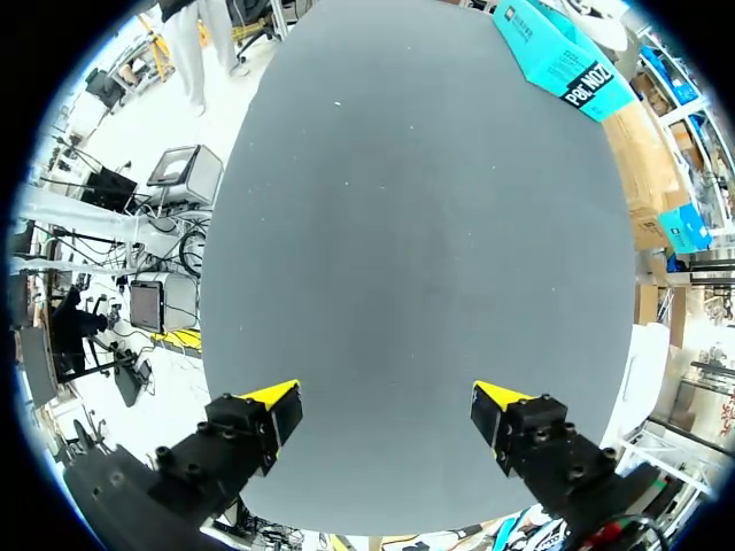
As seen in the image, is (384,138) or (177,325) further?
(177,325)

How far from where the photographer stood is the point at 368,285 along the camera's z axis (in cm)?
23.8

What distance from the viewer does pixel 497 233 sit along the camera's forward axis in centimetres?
24.7

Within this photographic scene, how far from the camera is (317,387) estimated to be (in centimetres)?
23.6

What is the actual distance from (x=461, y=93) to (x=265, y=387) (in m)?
0.462

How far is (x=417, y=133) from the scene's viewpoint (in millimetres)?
241

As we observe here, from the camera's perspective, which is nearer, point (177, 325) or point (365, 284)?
point (365, 284)

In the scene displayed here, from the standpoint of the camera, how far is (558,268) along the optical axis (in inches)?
9.99

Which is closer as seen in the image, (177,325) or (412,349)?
(412,349)

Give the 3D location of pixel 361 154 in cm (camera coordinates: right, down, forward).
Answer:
(-2.4, -15.5, 23.7)

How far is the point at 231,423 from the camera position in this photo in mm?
61

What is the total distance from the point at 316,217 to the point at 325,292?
0.257ft

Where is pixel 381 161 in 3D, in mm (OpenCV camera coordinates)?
(-1, -145, 239)

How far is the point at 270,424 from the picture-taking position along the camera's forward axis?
7.5 centimetres

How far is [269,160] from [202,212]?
0.900 meters

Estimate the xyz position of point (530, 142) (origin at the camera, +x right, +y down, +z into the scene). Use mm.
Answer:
(214, -219, 253)

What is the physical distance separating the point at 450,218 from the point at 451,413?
0.219 metres

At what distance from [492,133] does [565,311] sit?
0.258m

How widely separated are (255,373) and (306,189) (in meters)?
0.209

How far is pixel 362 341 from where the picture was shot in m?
0.238

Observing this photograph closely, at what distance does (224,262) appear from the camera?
22.8cm
